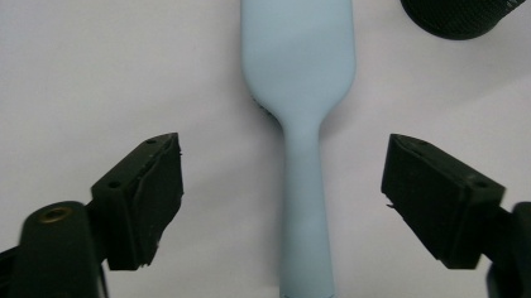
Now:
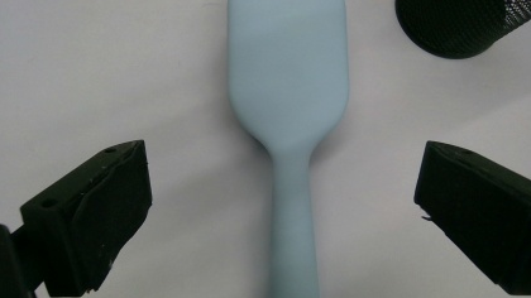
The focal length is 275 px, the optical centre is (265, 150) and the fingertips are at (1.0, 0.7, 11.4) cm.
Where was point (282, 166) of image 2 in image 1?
[292, 133]
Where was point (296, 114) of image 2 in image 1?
[305, 84]
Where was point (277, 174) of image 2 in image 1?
[288, 141]
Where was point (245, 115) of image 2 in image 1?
[257, 86]
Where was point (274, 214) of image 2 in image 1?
[286, 179]
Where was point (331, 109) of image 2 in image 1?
[339, 80]
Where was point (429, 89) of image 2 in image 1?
[433, 68]
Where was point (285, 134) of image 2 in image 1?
[294, 103]
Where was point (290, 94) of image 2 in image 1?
[299, 65]
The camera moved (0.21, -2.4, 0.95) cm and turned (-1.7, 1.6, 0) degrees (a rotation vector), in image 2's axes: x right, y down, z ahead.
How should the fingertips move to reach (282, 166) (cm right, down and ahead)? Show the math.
Same point in image 1: (292, 133)
Lens distortion: small
Without the rotation = (292, 133) rotated by (1.7, -1.6, 0) degrees = (284, 125)
Parallax in y = 125 − 166 = -41 px
Pixels from centre = 125 − 150 = -25 px
Depth = (focal length × move down − pixels from centre × move ahead) ÷ parallax = (275 × (-2.4) − (-25) × 0.95) ÷ (-41) = (-660 − (-23.75)) ÷ (-41) = -636.25 ÷ (-41) = 15.5 cm
Right of the camera = (x − centre x) × depth ÷ focal length = (282 − 265) × 15.5 ÷ 275 = 1.0 cm
Down from the camera = (y − centre y) × depth ÷ focal length = (166 − 150) × 15.5 ÷ 275 = 0.9 cm
From the fingertips = (right, down, depth) − fingertips = (1.0, 0.9, 15.5) − (1.0, 0.7, 11.4) = (0.0, 0.2, 4.1) cm
If I closed now, would that point be between the fingertips? no
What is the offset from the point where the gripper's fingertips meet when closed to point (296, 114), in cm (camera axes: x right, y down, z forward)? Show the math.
Same point in image 1: (305, 84)
Lens distortion: small
Without the rotation = (305, 84) rotated by (1.7, -1.6, 0) degrees = (297, 76)
Parallax in y = 76 − 114 = -38 px
Pixels from centre = 76 − 150 = -74 px
Depth = (focal length × move down − pixels from centre × move ahead) ÷ parallax = (275 × (-2.4) − (-74) × 0.95) ÷ (-38) = (-660 − (-70.3)) ÷ (-38) = -589.7 ÷ (-38) = 15.5 cm
Right of the camera = (x − centre x) × depth ÷ focal length = (296 − 265) × 15.5 ÷ 275 = 1.7 cm
Down from the camera = (y − centre y) × depth ÷ focal length = (114 − 150) × 15.5 ÷ 275 = -2.0 cm
From the fingertips = (right, down, depth) − fingertips = (1.7, -2.0, 15.5) − (1.0, 0.7, 11.4) = (0.7, -2.7, 4.1) cm
If I closed now, would that point be between the fingertips? no
